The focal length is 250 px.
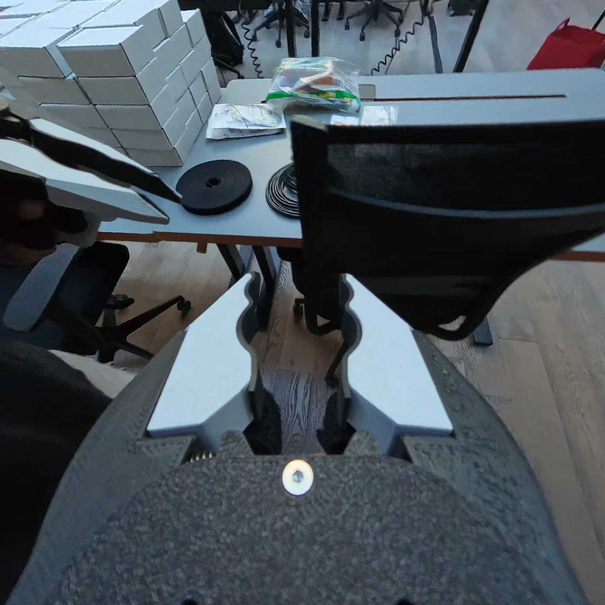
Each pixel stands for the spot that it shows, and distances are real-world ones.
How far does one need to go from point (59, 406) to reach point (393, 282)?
24.47 inches

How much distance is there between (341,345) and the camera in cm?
116.4

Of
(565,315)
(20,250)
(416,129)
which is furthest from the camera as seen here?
(565,315)

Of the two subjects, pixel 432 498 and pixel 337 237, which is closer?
pixel 432 498

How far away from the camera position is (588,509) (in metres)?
0.880

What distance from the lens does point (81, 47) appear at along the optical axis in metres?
0.517

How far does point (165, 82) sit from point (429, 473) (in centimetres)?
90.5

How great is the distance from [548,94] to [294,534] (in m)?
1.213

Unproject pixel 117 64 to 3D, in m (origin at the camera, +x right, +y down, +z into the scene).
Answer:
(-0.388, -0.499, 0.533)

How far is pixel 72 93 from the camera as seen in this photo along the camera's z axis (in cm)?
59.0

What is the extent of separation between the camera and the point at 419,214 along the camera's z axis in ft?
0.923

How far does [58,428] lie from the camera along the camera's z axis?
0.228 metres

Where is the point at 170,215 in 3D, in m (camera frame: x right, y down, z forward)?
(-0.323, -0.214, 0.621)

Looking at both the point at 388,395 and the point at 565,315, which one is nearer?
the point at 388,395

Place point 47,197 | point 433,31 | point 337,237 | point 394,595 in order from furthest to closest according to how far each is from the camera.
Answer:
point 433,31
point 337,237
point 47,197
point 394,595

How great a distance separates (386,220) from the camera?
12.22 inches

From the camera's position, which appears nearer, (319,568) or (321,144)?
(319,568)

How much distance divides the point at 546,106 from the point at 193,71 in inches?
40.20

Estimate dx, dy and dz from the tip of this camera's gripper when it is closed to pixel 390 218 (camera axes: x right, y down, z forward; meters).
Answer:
(0.105, -0.084, 0.149)

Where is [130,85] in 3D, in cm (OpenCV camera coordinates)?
(-38.0, -48.0, 56.2)

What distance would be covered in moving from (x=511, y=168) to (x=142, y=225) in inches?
28.62

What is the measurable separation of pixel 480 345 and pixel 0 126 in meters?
1.468

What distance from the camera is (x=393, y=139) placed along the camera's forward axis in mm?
254

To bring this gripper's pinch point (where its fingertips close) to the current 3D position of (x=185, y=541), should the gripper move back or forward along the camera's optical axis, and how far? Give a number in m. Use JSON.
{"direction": "back", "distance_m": 0.110}

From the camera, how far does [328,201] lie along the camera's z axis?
1.022 feet

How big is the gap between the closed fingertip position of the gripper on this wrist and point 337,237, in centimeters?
27.2

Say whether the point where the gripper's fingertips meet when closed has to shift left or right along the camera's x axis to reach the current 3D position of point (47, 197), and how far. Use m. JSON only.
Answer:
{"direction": "left", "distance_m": 0.156}
